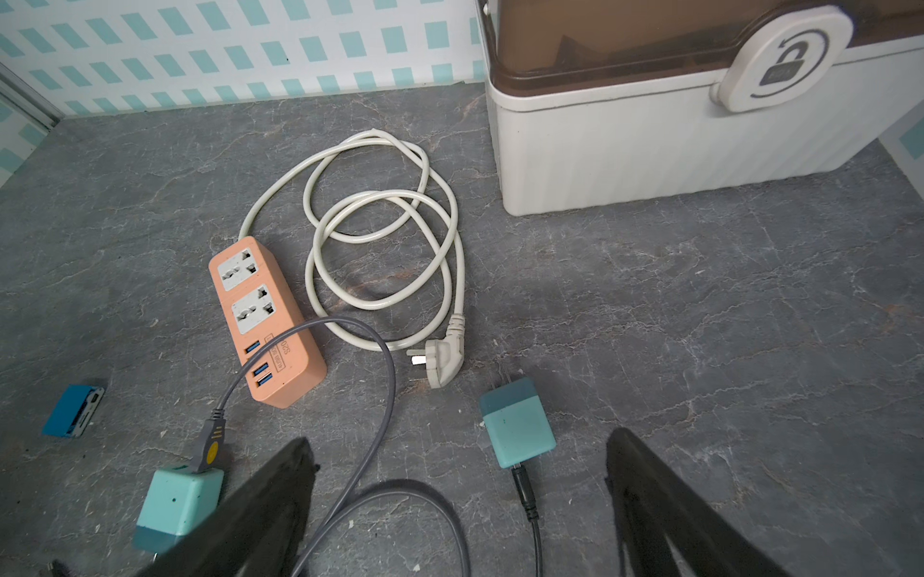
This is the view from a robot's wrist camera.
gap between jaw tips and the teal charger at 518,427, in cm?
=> 14.0 cm
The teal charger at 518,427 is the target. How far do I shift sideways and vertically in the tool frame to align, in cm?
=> right: 4.2 cm, down: 9.5 cm
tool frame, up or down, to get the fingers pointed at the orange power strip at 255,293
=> down
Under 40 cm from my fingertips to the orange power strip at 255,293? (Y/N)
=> Y
